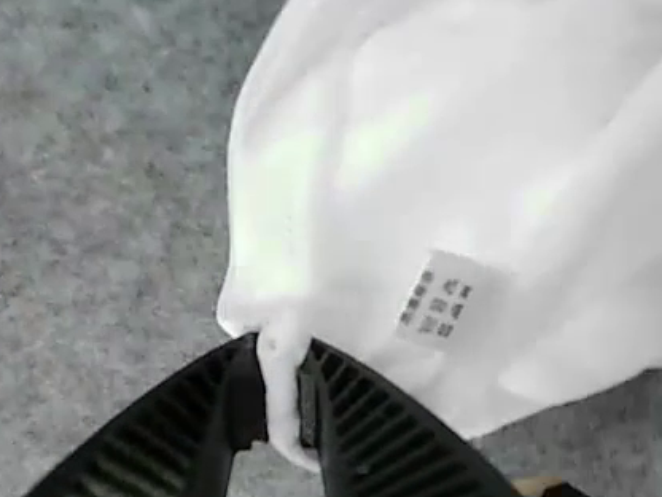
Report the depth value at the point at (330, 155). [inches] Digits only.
5.5
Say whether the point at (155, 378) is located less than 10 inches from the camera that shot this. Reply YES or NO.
YES
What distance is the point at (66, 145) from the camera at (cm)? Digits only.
14.0
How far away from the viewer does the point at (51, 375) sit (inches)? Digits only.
6.8
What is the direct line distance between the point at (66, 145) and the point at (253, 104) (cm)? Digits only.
3.8
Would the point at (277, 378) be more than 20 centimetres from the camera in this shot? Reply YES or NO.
NO
